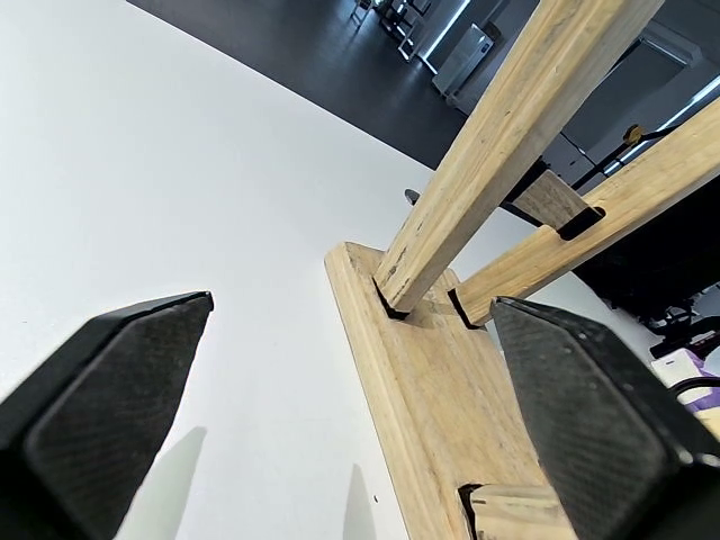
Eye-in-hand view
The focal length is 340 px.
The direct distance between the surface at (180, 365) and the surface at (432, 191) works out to 16.4 cm.
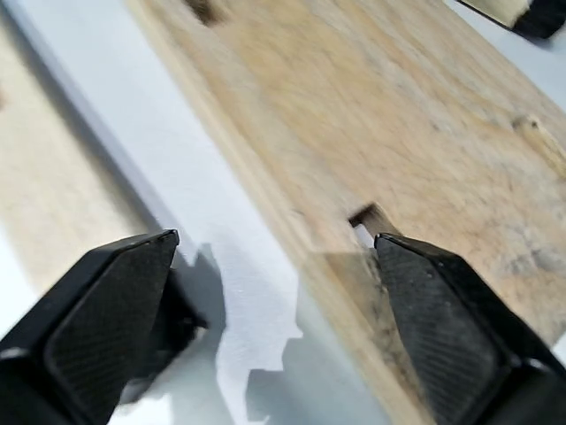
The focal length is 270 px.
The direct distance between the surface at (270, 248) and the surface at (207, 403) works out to 6.5 cm.
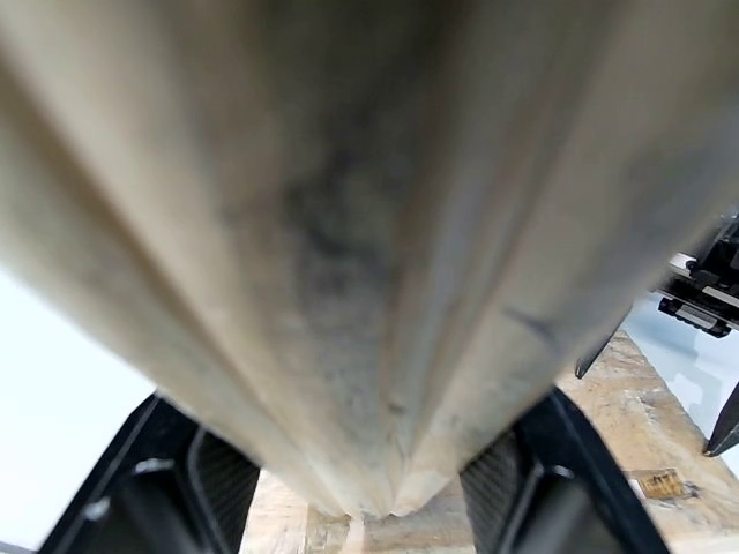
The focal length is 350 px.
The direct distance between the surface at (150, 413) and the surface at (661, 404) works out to 24.7 cm.
